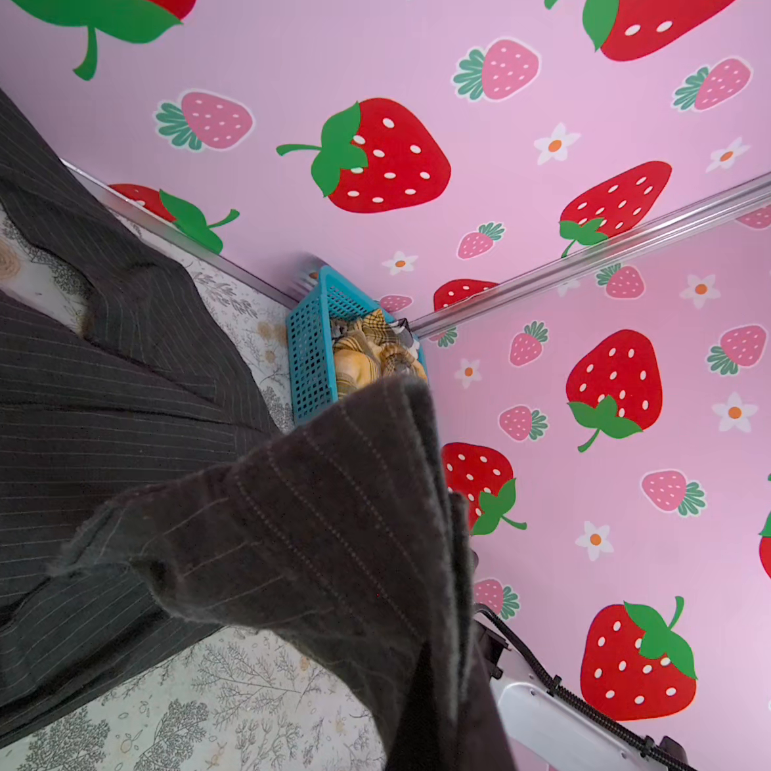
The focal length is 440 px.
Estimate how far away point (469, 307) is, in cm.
93.8
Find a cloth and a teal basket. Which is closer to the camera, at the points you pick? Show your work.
Cloth: pixel (2, 420), depth ≈ 35.6 cm
Teal basket: pixel (348, 305), depth ≈ 78.3 cm
Compare the depths: 35.6 < 78.3
Answer: cloth
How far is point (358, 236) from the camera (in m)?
0.69
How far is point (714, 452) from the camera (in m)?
0.73
